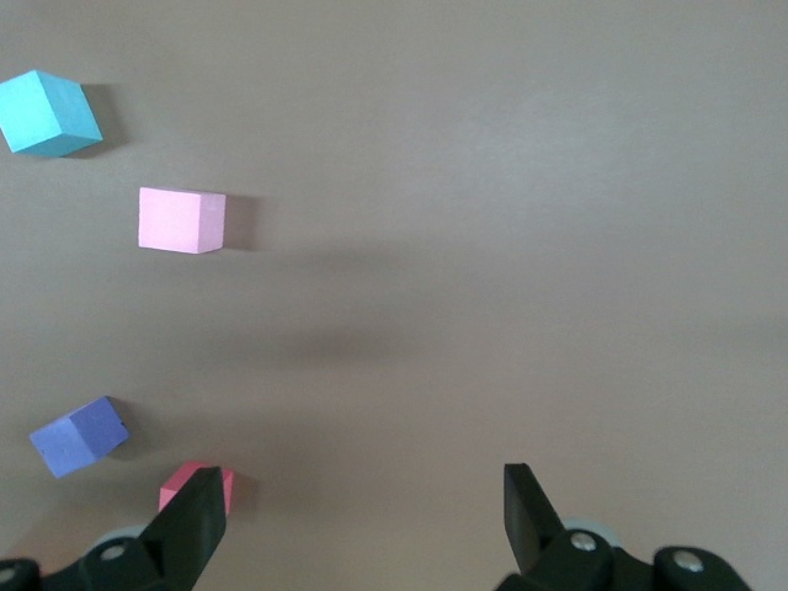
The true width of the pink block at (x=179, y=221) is 8.0 centimetres.
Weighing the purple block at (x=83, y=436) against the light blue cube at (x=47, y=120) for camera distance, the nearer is the light blue cube.
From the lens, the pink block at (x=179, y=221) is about 45.9 centimetres away.
